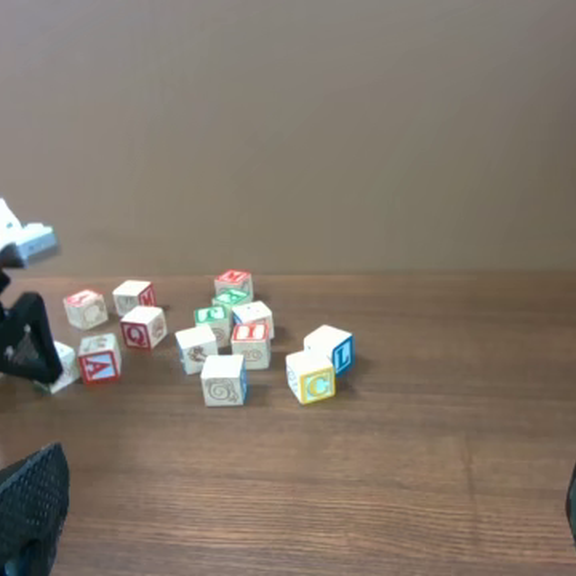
Seen from the camera, the pale red-edged cube at (143, 322) lies at a depth of 48.7 cm.
The pale red-edged cube at (143, 322) is roughly 4.0 cm across.
